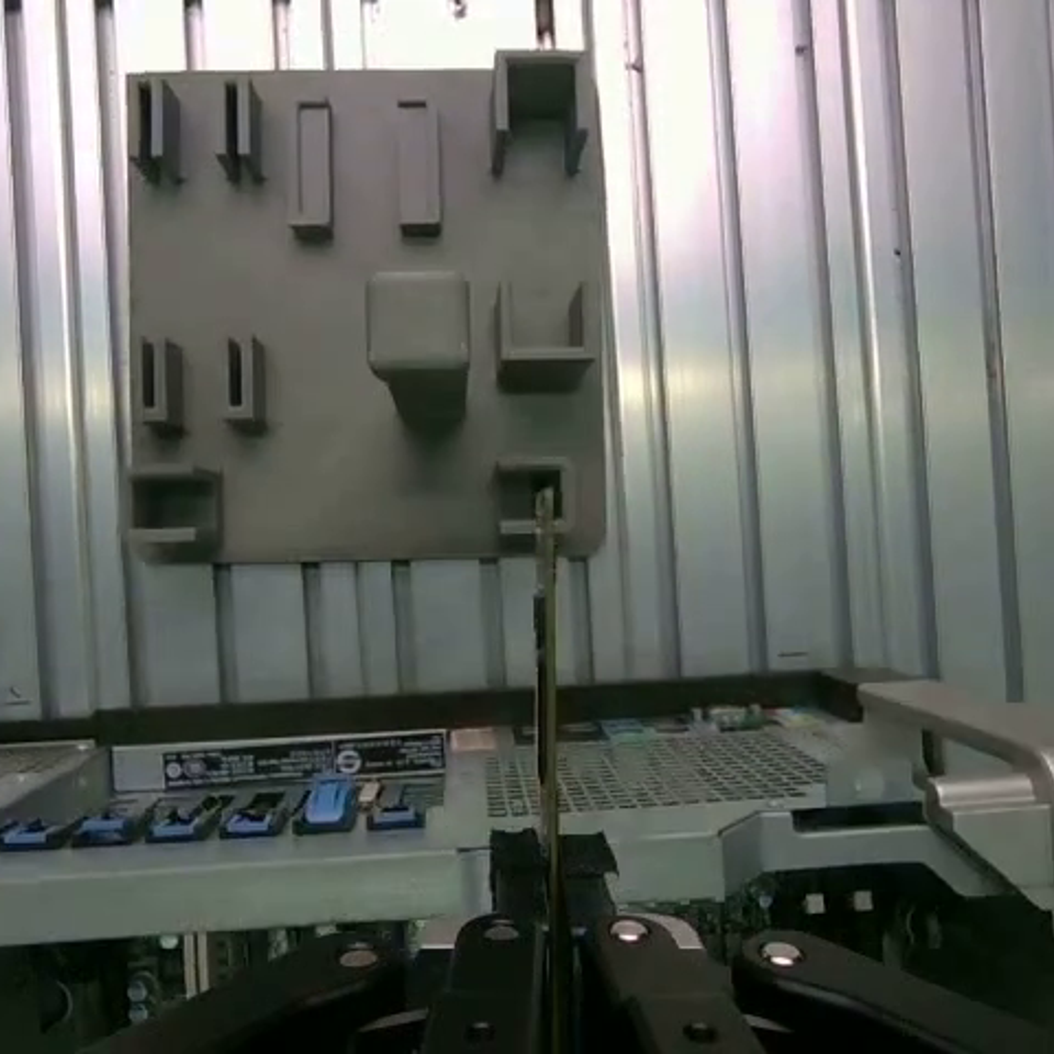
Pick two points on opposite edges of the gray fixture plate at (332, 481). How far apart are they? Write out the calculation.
True span ~ 21.6 cm
Edges: (361, 74), (372, 559)
Span in the image = sqrt((372 - 361)**2 + (559 - 74)**2) = 485 px
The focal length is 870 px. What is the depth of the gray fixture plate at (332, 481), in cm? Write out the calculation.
Distance = focal length * true span / span in the image = 870 * 21.6 / 485 = 38.7 cm
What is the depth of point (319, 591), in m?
0.388
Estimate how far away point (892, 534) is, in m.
0.396
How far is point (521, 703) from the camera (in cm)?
37.2
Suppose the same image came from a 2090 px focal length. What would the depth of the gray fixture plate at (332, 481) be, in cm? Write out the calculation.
Distance = focal length * true span / span in the image = 2090 * 21.6 / 485 = 93.1 cm
